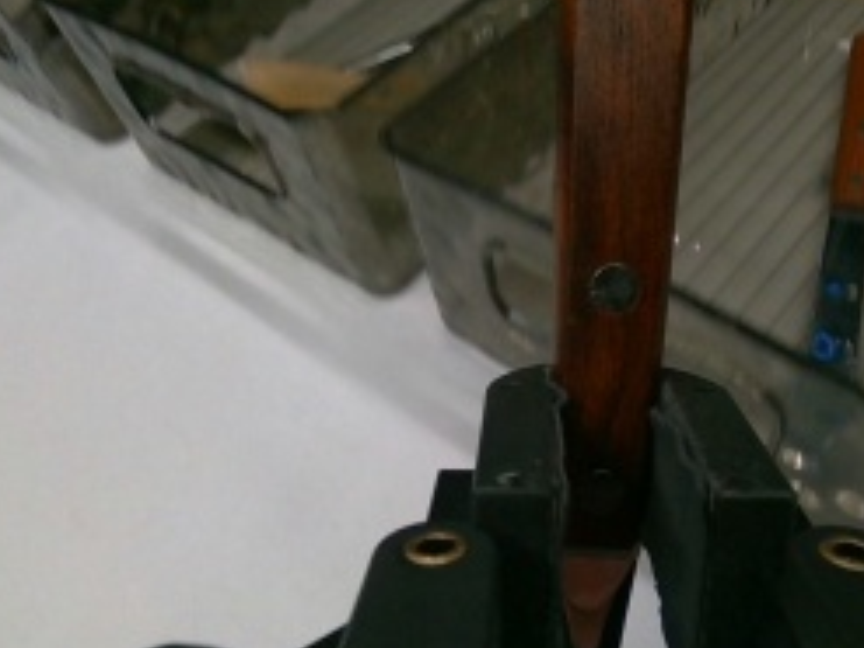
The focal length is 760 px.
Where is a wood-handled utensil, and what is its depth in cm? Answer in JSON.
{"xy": [851, 176], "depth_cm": 25.9}
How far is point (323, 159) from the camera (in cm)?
21.7
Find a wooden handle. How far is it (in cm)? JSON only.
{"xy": [624, 162], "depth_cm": 7.7}
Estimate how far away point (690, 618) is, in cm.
7.4
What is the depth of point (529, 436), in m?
0.079
